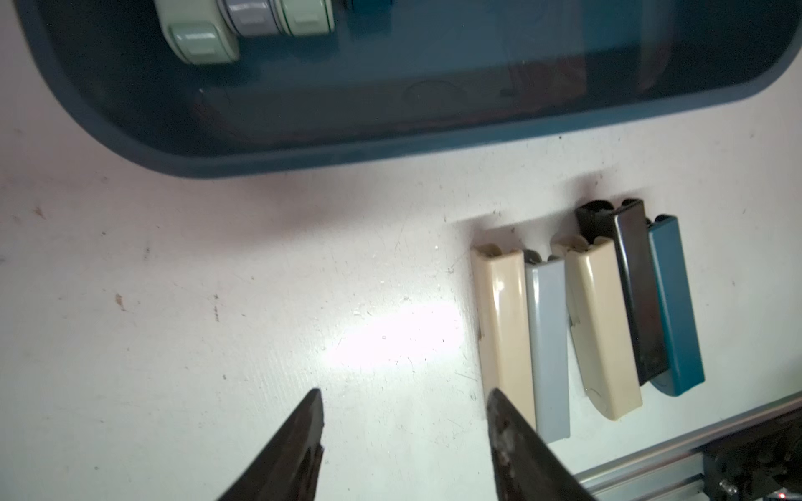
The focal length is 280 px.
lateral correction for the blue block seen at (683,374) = right
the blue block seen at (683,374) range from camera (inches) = 8
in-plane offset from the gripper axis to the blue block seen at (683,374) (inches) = 9 to the right, 4 down
